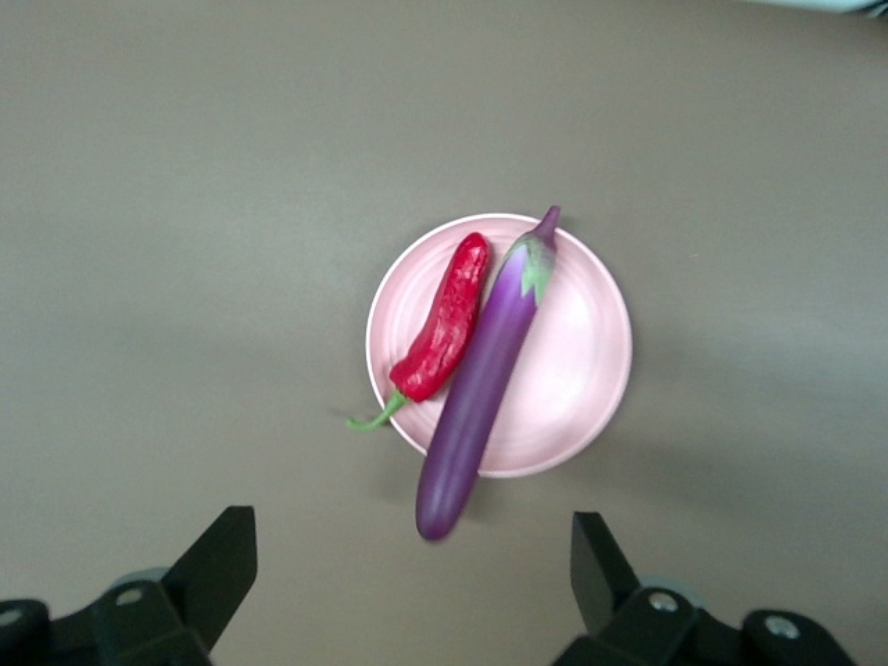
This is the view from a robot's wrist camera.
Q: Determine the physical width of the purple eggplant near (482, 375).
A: ~3.4 cm
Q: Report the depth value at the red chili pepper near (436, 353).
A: ~39.5 cm
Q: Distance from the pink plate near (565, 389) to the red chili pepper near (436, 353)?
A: ~10.6 cm
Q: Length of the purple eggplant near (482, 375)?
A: ~23.9 cm
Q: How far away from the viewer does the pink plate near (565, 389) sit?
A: ~41.7 cm
